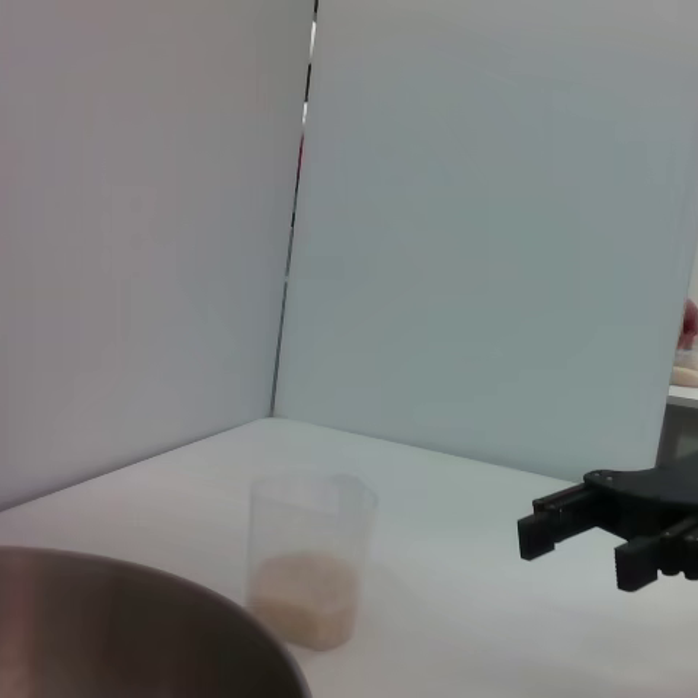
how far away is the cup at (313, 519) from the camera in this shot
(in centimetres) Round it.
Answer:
46
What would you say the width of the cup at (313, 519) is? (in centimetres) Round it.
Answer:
6
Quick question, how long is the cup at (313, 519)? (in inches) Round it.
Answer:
4
